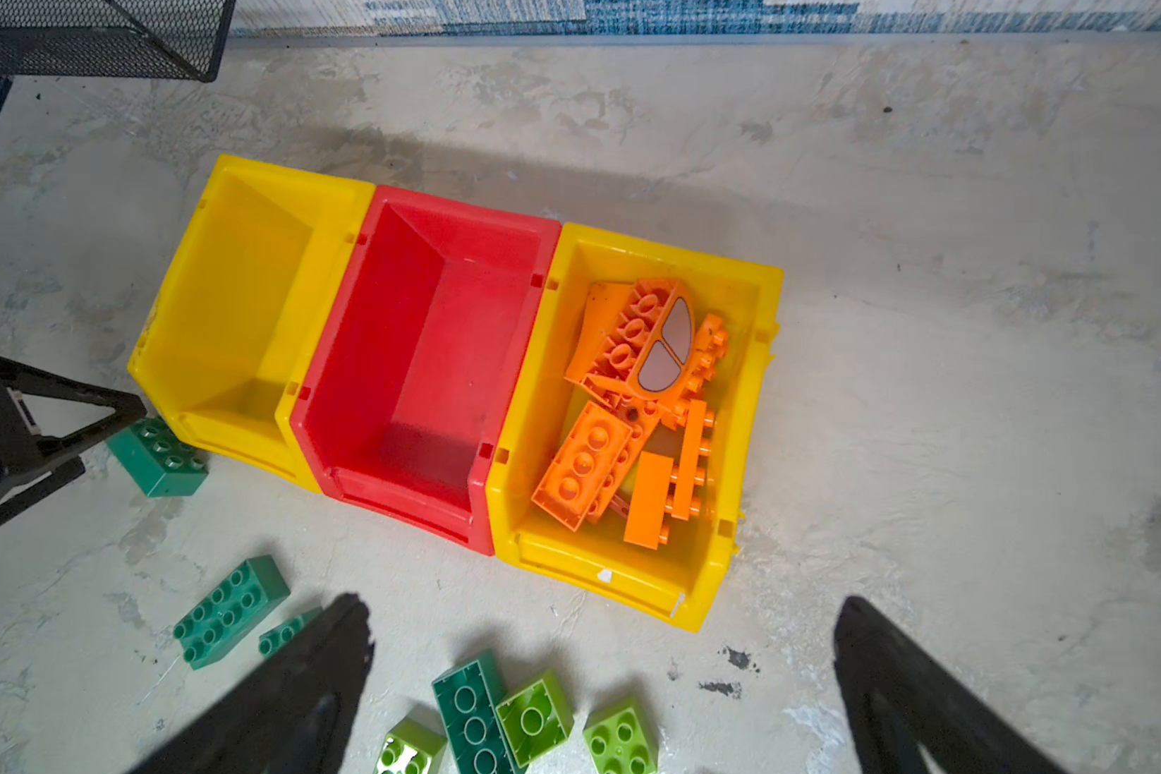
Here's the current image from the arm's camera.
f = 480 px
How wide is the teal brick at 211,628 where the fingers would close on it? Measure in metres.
I'd put it at 0.036 m.
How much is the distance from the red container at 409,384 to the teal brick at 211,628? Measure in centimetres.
They're about 18.8 cm apart.
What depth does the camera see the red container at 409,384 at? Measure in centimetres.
The camera is 34.0 cm from the red container at 409,384.
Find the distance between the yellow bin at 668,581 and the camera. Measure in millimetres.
The camera is 253 mm from the yellow bin at 668,581.
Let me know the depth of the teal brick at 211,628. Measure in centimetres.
It's about 30.6 cm away.
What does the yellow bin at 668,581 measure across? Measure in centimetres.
About 11.9 cm.
